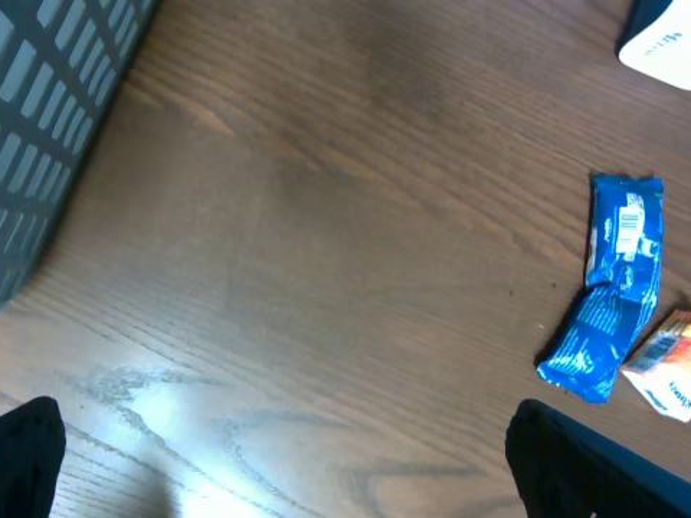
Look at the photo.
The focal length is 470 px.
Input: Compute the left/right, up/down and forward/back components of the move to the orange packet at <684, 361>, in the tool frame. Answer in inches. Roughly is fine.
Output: Move 12in right, 6in down and 9in forward.
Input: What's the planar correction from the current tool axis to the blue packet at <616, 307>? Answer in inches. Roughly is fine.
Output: It's 11in right and 5in down.
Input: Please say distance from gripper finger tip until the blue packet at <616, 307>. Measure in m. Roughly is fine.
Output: My estimate: 0.38m.
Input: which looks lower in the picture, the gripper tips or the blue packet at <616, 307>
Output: The gripper tips are lower in the picture.
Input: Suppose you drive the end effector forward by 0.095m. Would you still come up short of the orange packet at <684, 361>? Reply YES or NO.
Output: YES
